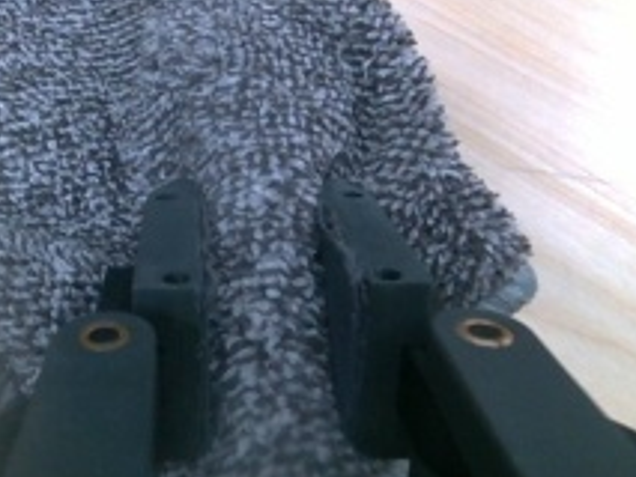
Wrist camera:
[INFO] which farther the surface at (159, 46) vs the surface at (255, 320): The surface at (159, 46)
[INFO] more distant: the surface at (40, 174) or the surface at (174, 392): The surface at (40, 174)
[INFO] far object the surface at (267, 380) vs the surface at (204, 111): The surface at (204, 111)
